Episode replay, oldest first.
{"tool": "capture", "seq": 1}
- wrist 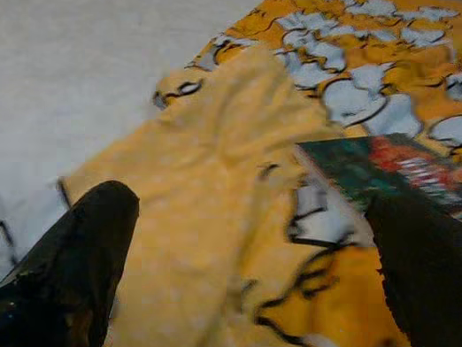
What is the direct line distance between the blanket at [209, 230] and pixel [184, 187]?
~2.6 inches
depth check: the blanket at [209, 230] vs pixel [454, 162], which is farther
pixel [454, 162]
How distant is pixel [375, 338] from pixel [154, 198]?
~9.0 inches
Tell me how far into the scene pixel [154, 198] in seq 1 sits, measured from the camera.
~14.3 inches
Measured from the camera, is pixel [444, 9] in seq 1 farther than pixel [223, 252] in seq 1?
yes
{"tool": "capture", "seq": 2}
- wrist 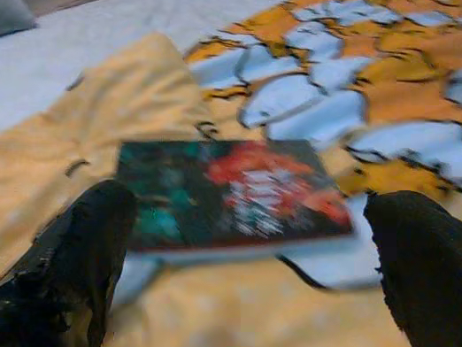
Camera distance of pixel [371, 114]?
~15.5 inches
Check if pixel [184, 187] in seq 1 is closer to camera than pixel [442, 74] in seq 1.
yes
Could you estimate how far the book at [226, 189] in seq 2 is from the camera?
~11.9 inches
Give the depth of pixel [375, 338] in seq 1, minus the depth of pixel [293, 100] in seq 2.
-7.0 inches
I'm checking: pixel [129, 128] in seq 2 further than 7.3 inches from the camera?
yes
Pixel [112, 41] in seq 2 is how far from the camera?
~32.1 inches
